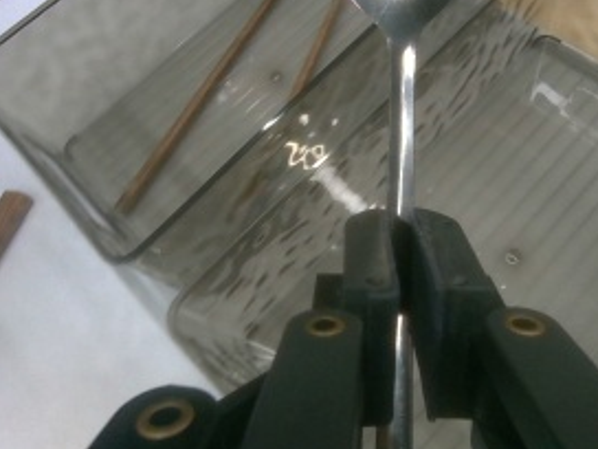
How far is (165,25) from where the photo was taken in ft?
1.050

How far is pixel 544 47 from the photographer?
272mm

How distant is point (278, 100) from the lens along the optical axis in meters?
0.302

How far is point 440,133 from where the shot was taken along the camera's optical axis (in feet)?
0.876

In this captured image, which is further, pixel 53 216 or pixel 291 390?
pixel 53 216

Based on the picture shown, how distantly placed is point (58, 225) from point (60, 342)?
0.233 feet

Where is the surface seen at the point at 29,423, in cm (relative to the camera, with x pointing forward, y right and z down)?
(26.6, -13.8, 10.3)

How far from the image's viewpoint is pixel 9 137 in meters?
0.237

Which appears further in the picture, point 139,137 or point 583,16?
point 139,137

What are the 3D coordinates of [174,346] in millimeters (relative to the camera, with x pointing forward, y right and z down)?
(262, -64, 64)

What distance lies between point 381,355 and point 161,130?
27.4cm

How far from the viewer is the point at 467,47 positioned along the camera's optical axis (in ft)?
0.724

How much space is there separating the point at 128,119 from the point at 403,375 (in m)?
0.284

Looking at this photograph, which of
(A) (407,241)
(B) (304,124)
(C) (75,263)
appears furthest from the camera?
(C) (75,263)

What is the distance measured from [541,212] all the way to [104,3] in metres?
0.271

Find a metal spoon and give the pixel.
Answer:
(396,82)

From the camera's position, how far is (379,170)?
26.4cm

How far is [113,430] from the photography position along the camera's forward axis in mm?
55
